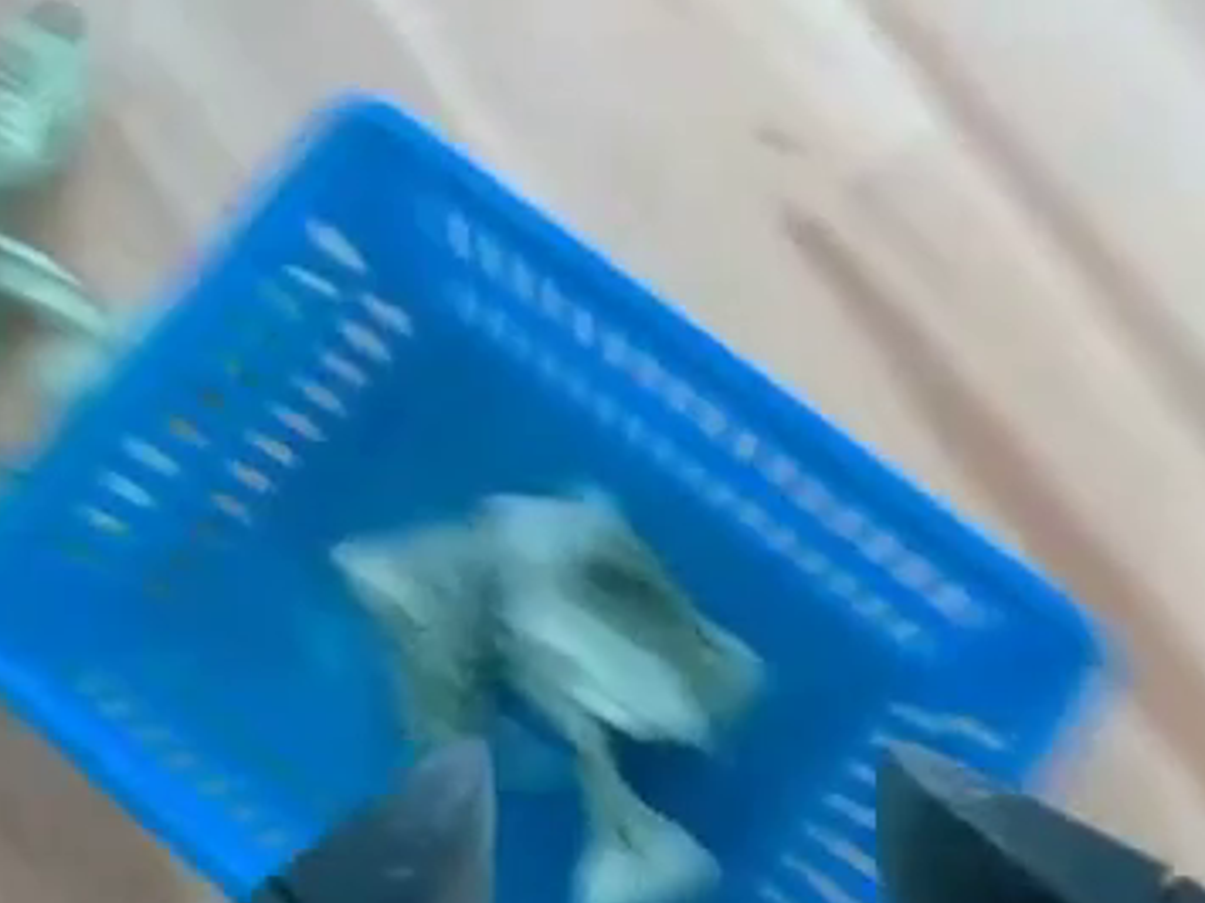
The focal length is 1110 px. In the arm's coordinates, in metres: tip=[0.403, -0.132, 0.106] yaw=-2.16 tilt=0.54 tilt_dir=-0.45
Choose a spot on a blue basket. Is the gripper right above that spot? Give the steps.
Blue basket: at (510, 626)
Going straight down, the gripper lands at: (695, 784)
Offset right in the image ≈ -0.033 m
Offset up in the image ≈ 0.027 m
Image right, in the arm's axes = (cos(yaw), sin(yaw)) = (cos(-2.16), sin(-2.16)) = (-0.556, -0.831)
Image up, in the arm's axes = (-sin(yaw), cos(yaw)) = (0.831, -0.556)
Move = offset right × image right + offset up × image up = -0.033 × (-0.556, -0.831) + 0.027 × (0.831, -0.556) = (0.041, 0.012) m
Target = tip + move = (0.403, -0.132) + (0.041, 0.012) = (0.444, -0.120) m
Length of the move = √(0.041² + 0.012²) = 0.043 m
Lined up (within 0.02 m)? 0.043 ≥ 0.02, so no
